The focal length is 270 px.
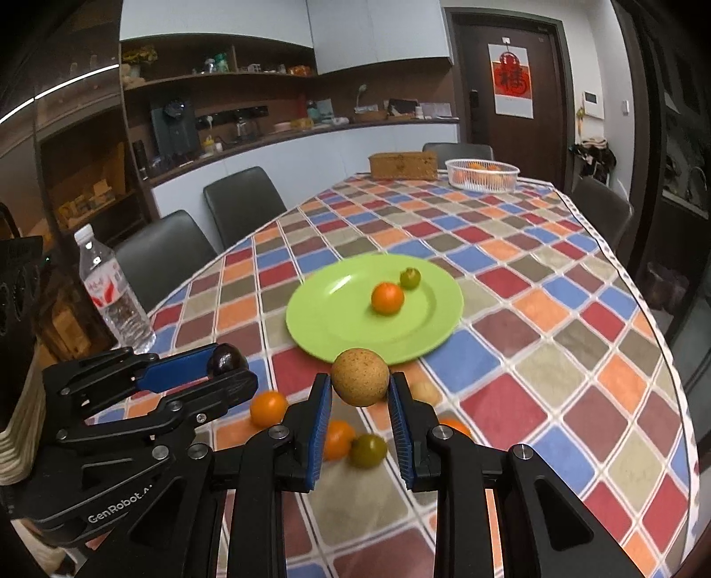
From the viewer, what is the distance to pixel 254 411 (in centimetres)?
22.3

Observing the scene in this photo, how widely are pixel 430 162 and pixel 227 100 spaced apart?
4.760ft

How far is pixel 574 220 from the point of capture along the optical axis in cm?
54.6

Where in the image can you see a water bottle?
(113, 293)

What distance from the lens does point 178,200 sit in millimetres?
861

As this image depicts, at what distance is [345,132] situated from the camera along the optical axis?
6.013ft

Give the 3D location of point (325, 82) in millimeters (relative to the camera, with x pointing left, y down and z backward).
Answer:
(302, -1942, -1773)

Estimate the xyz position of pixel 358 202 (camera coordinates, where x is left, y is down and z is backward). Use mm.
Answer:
(5, -300, -757)

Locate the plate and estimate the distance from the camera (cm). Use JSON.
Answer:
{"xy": [338, 319], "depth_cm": 33.9}

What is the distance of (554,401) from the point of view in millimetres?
204

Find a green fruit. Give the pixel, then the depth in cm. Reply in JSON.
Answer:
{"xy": [369, 450], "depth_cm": 18.5}

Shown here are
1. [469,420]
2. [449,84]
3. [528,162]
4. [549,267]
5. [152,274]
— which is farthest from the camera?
[528,162]

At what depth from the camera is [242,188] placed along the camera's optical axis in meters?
1.075

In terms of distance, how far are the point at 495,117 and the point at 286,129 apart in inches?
65.94

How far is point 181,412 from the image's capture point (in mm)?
89

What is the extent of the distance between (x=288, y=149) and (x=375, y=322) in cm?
147.1

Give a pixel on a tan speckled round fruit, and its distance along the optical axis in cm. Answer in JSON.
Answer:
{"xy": [361, 377], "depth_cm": 11.2}

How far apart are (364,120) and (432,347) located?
2.189 meters

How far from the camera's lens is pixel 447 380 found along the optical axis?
25.0 centimetres

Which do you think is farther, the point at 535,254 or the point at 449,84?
the point at 449,84

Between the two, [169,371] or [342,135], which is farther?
[342,135]
